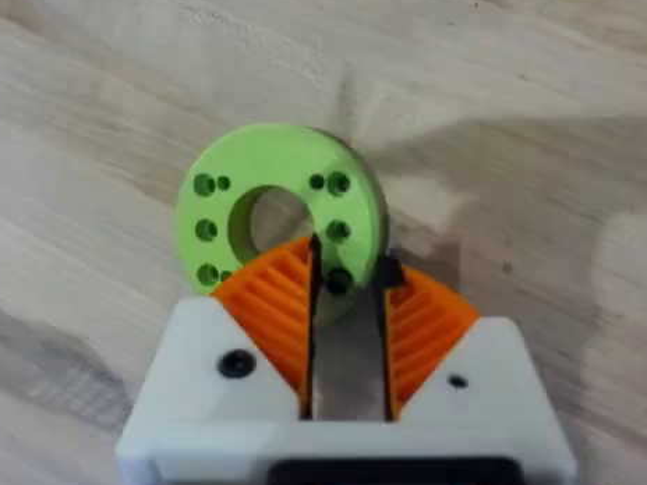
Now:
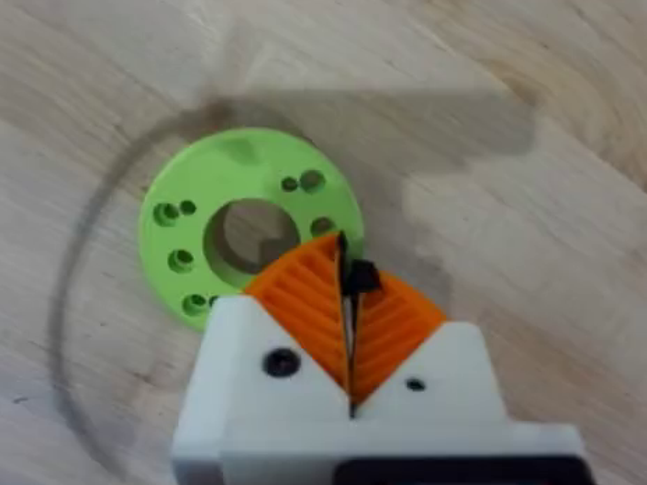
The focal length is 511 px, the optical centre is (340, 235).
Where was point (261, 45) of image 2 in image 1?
[374, 86]
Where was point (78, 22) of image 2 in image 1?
[207, 100]
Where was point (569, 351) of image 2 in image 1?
out of view
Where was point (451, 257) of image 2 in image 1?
[634, 299]
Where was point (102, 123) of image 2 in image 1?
hidden
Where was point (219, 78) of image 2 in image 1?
[335, 128]
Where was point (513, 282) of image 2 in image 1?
out of view
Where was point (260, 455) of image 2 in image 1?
moved
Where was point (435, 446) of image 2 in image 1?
on the gripper
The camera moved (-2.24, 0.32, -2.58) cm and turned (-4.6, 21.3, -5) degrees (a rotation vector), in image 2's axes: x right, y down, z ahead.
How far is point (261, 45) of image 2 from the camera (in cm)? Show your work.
In image 1: (374, 86)
Lens distortion: small
Without the rotation = (374, 86) rotated by (4.6, -21.3, 5) degrees = (193, 28)
Parallax in x = 193 - 261 = -68 px
Pixels from centre = 193 - 340 = -147 px
Depth = (focal length * move right - pixels from centre * move ahead) / parallax = (511 * (-2.24) - (-147) * (-2.58)) / (-68) = (-1144.64 - 379.26) / (-68) = -1523.9 / (-68) = 22.4 cm
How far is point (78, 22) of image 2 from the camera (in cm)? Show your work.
In image 1: (207, 100)
Lens distortion: small
Without the rotation = (207, 100) rotated by (4.6, -21.3, 5) degrees = (-19, 0)
Parallax in x = -19 - 78 = -97 px
Pixels from centre = -19 - 340 = -359 px
Depth = (focal length * move right - pixels from centre * move ahead) / parallax = (511 * (-2.24) - (-359) * (-2.58)) / (-97) = (-1144.64 - 926.22) / (-97) = -2070.86 / (-97) = 21.3 cm
